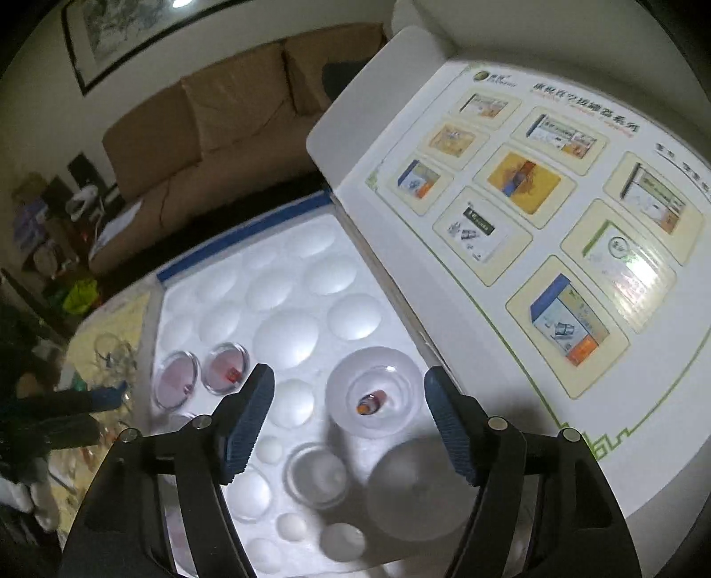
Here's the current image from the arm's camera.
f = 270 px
What depth does the camera see the spot at (347, 73) at in centimetres? Number only. Answer: 100.9
What depth does the camera see the spot at (161, 338) at in centimetres? Number only. Answer: 26.0
What depth does the camera see the spot at (277, 522) at in centimetres? Number only. Answer: 13.0
What depth does the camera see the spot at (177, 137) at in centimetres? Number only. Answer: 105.8
